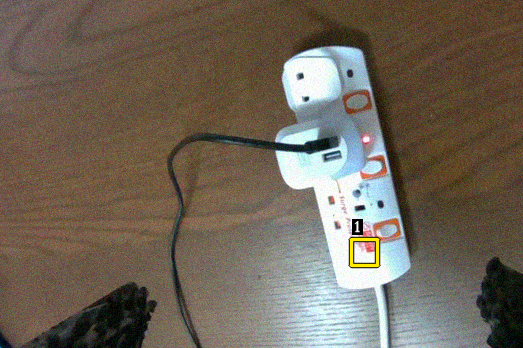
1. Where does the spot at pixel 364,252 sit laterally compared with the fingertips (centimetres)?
Right 5.3 cm.
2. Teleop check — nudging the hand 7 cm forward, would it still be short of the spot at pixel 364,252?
Yes.
